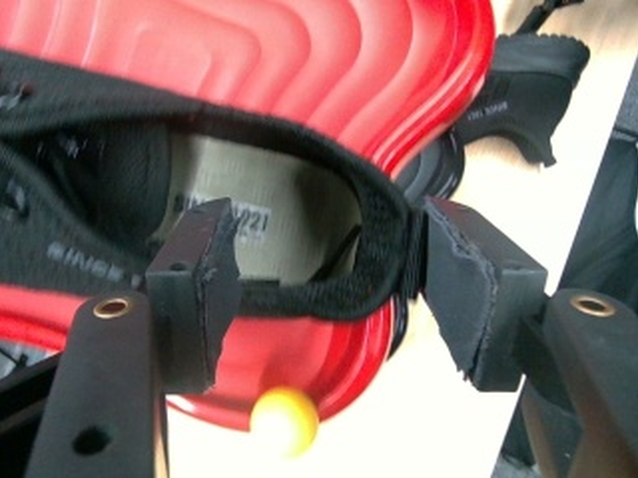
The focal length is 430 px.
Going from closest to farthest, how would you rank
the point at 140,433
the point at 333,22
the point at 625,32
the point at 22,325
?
the point at 140,433, the point at 22,325, the point at 333,22, the point at 625,32

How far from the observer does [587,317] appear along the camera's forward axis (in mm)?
70

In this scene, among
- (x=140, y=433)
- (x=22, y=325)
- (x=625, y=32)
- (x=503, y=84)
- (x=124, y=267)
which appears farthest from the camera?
(x=625, y=32)

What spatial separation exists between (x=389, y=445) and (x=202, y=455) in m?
0.246

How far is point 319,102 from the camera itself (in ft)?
0.762

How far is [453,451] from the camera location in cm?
49.0

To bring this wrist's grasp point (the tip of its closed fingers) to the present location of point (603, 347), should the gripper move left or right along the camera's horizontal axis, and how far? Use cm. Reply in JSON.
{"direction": "right", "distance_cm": 3.6}

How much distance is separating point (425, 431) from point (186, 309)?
49.1 cm

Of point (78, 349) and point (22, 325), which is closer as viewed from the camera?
point (78, 349)

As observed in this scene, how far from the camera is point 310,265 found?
0.185 meters

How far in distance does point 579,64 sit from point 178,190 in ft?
1.481

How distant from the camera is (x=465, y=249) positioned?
0.088 metres

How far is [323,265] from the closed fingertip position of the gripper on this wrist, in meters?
0.074

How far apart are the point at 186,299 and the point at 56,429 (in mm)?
31

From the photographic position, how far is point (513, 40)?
464 mm

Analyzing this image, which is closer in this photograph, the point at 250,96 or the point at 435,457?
the point at 250,96

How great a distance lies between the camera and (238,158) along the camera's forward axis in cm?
18.3

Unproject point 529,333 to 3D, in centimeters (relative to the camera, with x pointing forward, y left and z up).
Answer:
(7.8, -3.7, -1.7)

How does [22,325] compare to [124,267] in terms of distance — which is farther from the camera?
[22,325]

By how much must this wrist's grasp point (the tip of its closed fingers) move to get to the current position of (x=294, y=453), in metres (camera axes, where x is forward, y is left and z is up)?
(0.072, 0.015, -0.090)

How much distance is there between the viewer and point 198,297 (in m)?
0.078

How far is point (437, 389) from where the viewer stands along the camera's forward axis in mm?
503

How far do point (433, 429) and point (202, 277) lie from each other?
0.491 meters

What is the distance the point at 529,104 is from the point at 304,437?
1.402ft

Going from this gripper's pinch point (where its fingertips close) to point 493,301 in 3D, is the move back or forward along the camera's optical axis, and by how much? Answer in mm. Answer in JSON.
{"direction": "back", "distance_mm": 33}

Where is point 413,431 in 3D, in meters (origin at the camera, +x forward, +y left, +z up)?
(0.502, -0.108, -0.222)

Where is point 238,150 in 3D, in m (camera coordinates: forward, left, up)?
(0.182, 0.034, 0.038)
